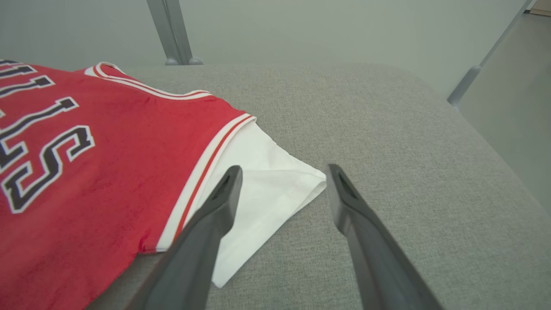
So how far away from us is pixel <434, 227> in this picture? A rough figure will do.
8 inches

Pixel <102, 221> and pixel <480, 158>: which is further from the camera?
pixel <480, 158>

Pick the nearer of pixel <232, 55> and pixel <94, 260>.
pixel <94, 260>

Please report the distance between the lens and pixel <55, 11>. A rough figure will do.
19 inches

